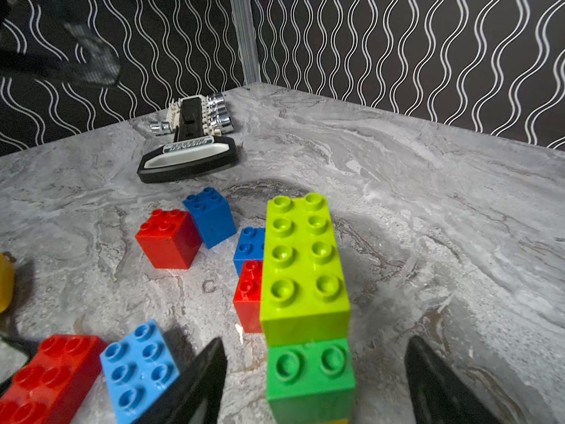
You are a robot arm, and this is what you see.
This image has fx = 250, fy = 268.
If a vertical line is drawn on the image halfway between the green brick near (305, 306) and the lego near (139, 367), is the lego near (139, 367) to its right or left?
left
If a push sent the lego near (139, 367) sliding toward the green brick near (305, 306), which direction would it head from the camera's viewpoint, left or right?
right
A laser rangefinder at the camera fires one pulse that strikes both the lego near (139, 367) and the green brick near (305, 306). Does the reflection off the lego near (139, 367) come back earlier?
no
